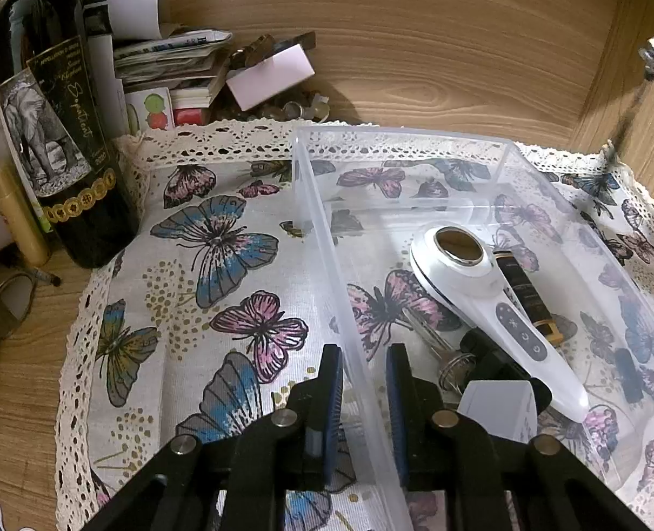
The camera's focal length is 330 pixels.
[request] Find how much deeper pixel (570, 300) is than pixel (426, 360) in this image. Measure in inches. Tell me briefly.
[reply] By about 1.3 in.
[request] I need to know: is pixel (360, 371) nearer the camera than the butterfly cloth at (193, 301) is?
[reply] Yes
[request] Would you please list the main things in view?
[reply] Bottle, lace-edged cloth, clear plastic bin, white handheld device, stacked papers, black gripper jaws
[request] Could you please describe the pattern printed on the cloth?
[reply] The cloth is printed with blue, pink and green butterflies on a pale background.
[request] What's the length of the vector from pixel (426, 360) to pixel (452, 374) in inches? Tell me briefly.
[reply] approx 0.6 in
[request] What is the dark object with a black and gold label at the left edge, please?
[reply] A bottle
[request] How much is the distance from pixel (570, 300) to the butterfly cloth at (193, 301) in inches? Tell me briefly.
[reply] approx 10.5 in
